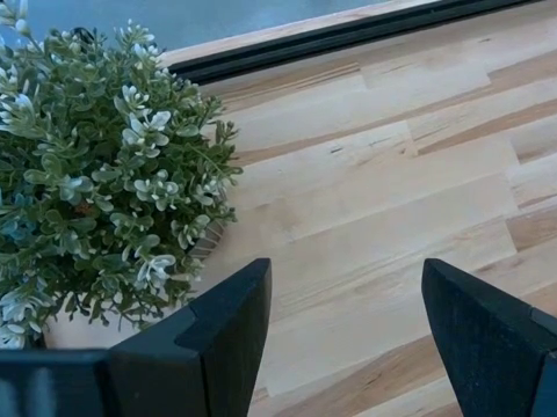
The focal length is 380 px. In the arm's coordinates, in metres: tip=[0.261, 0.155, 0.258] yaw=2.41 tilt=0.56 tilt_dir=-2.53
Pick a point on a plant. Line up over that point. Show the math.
Plant: pixel (89, 173)
Spot straight below the gripper: (291, 284)
Gap right in the image ≈ -0.104 m
Gap up in the image ≈ 0.047 m
Image right, in the arm's axes = (cos(yaw), sin(yaw)) = (cos(2.41), sin(2.41)) = (-0.744, 0.668)
Image up, in the arm's axes = (-sin(yaw), cos(yaw)) = (-0.668, -0.744)
Move = gap right × image right + gap up × image up = -0.104 × (-0.744, 0.668) + 0.047 × (-0.668, -0.744) = (0.046, -0.104) m
Target = tip + move = (0.261, 0.155) + (0.046, -0.104) = (0.307, 0.051) m
Length of the move = √(0.046² + (-0.104)²) = 0.114 m
Lined up before the move (within 0.02 m)? 0.114 ≥ 0.02, so no
